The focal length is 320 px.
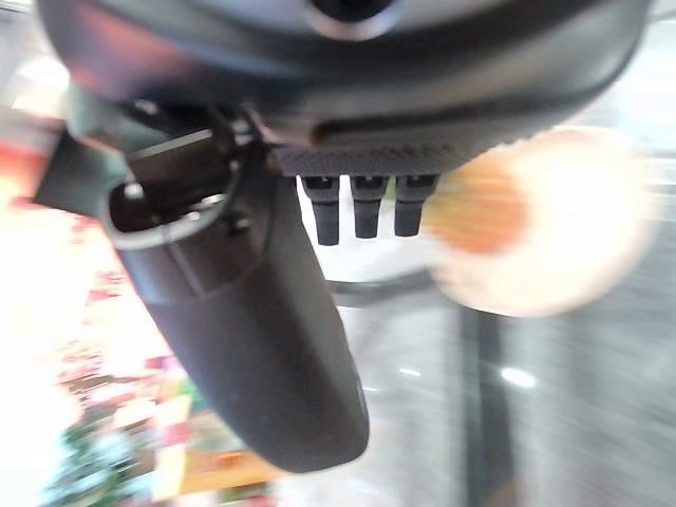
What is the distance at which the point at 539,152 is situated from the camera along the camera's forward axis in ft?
0.946

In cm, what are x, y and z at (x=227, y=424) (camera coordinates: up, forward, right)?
(-4.5, 8.8, -3.0)

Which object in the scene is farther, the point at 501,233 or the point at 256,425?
the point at 501,233

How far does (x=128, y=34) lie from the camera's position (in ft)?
0.131

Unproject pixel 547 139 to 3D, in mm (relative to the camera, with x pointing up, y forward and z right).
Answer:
(109, 283, 191)

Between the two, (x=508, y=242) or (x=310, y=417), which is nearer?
(x=310, y=417)

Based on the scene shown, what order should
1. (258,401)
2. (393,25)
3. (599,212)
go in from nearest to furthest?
(393,25)
(258,401)
(599,212)

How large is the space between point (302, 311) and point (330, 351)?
0.77 inches

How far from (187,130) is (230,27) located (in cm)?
1.9

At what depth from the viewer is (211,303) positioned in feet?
0.205

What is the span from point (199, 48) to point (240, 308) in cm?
4.4

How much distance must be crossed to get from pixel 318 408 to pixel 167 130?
78mm

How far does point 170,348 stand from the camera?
0.070m

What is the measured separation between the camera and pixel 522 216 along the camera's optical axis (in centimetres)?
29.5

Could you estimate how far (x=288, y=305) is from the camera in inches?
2.84

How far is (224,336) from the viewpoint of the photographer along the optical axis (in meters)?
0.068

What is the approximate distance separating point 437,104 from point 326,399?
79mm

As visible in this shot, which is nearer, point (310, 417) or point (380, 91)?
point (380, 91)

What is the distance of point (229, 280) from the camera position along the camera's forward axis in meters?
0.061

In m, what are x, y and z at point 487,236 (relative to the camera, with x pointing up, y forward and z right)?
(0.026, 0.320, 0.155)

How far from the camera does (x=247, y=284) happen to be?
63mm

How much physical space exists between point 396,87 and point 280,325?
2.07 inches

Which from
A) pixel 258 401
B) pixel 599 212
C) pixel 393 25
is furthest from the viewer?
pixel 599 212
